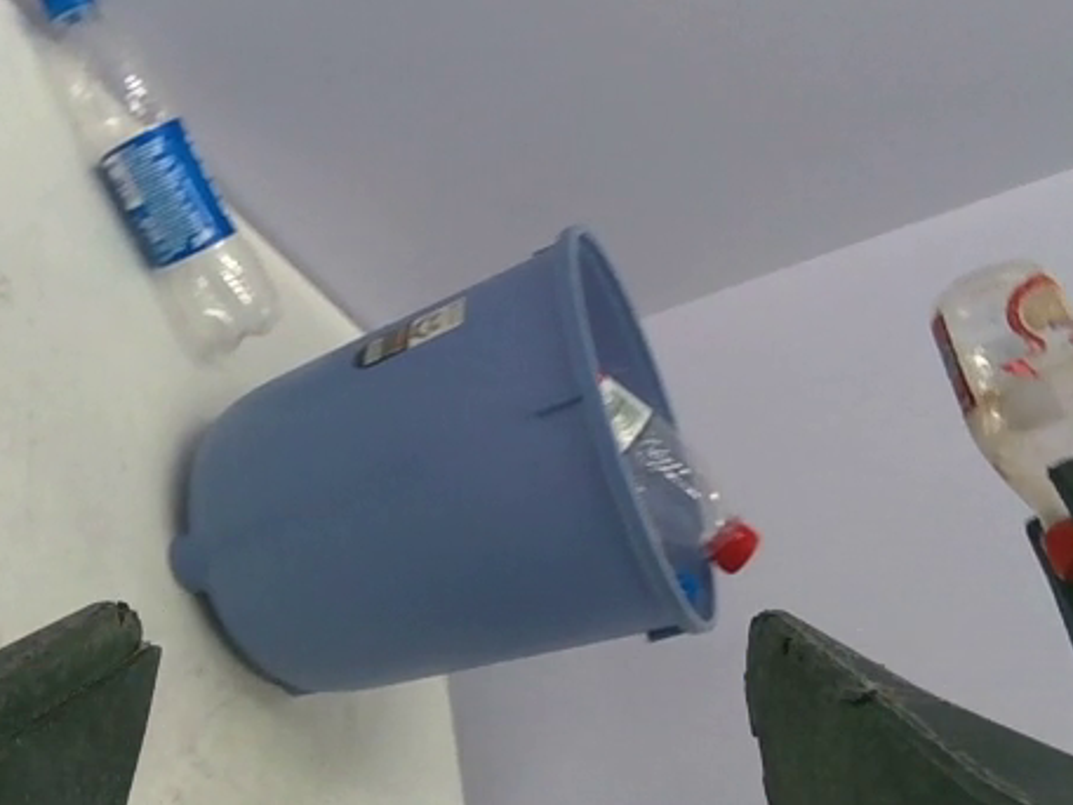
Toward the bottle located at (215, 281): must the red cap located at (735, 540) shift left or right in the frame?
left

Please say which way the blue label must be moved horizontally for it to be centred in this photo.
right

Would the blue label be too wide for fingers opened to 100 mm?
no

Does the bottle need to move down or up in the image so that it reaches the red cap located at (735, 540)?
down

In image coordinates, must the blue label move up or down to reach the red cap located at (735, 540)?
down

